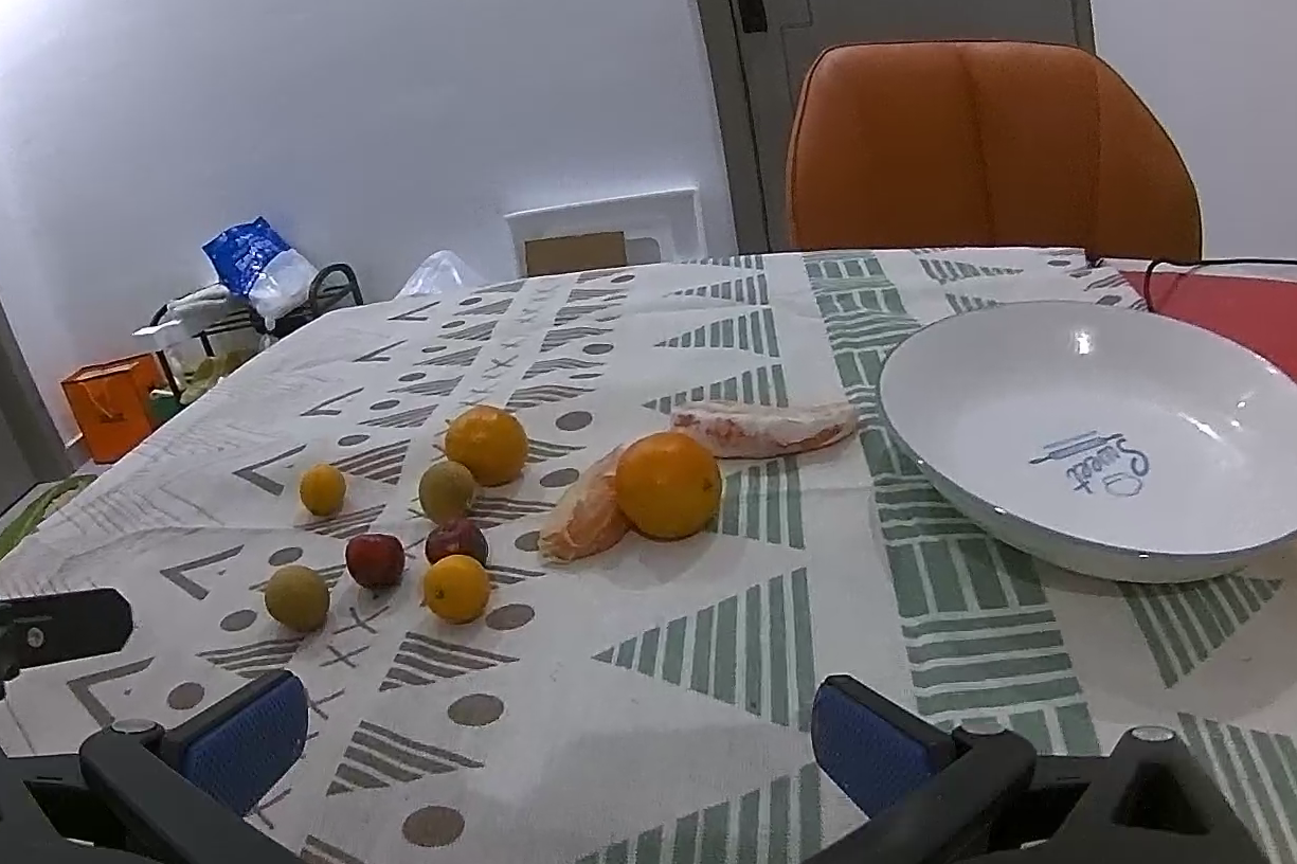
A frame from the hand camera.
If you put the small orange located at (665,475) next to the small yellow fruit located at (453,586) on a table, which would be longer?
the small orange
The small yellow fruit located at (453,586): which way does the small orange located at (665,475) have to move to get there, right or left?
left
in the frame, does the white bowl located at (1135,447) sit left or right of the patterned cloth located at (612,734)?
right
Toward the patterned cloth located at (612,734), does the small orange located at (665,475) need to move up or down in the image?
down
